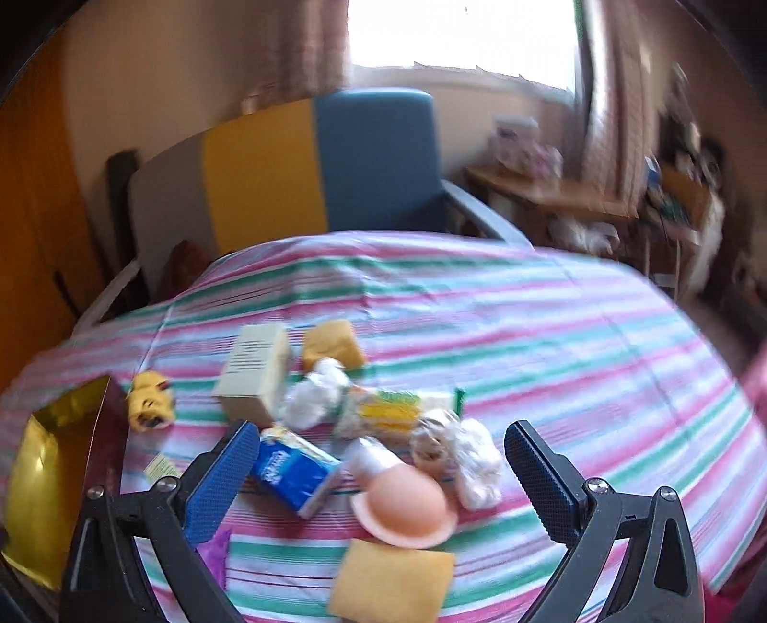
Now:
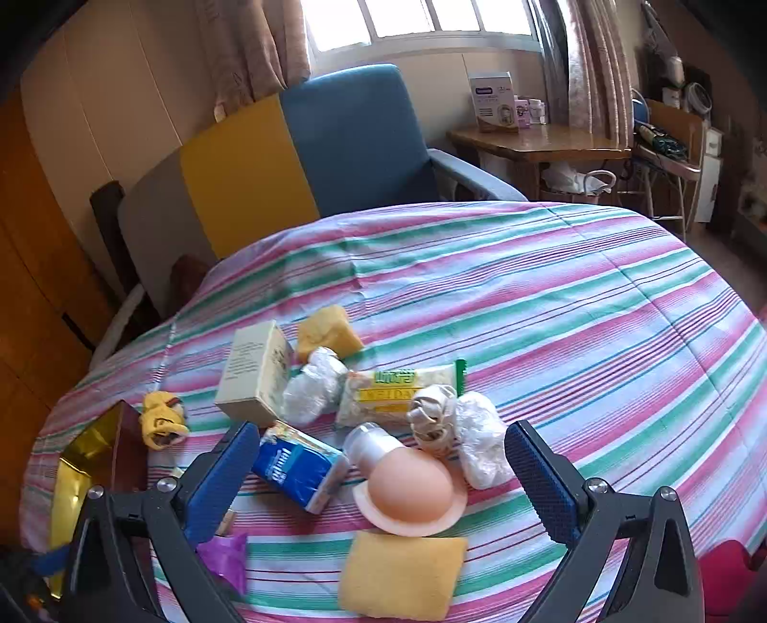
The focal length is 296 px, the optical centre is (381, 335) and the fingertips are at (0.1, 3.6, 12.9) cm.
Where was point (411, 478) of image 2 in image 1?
[410, 493]
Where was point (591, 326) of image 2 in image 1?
[581, 376]
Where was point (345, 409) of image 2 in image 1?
[347, 421]
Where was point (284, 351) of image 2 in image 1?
[287, 355]
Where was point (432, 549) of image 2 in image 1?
[424, 562]
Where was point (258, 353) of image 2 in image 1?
[263, 353]
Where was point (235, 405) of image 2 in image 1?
[233, 401]
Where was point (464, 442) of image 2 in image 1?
[462, 464]
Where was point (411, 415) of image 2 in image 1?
[416, 434]
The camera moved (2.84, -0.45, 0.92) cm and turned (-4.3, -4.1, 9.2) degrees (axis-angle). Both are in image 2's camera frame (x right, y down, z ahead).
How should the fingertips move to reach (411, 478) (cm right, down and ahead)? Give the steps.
Same point in image 1: (410, 493)
Lens distortion: too large to triangulate
Depth by eye ≈ 17.1 cm
Right of the camera ≈ 1.9 cm
Down from the camera ≈ 9.1 cm
Offset = (right, down, depth) - fingertips = (1.9, 9.1, 17.1) - (0.1, 3.6, 12.9) = (1.8, 5.5, 4.2) cm
Is that point where the fingertips would close? no
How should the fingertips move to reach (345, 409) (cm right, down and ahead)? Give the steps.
Same point in image 1: (347, 421)
Lens distortion: small
Without the rotation = (347, 421) rotated by (4.3, 4.1, -9.2) degrees = (381, 400)
Shift in x = 381 - 345 = 36 px
Pixels from centre = 381 - 381 = 0 px
Depth = (focal length * move right - pixels from centre * move ahead) / shift = (296 * 2.84 - 0 * 0.92) / 36 = (840.64 - 0) / 36 = 840.64 / 36 = 23.4 cm
Right of the camera ≈ -2.9 cm
Down from the camera ≈ 6.1 cm
Offset = (right, down, depth) - fingertips = (-2.9, 6.1, 23.4) - (0.1, 3.6, 12.9) = (-3.0, 2.5, 10.5) cm
Is that point where the fingertips would close? no
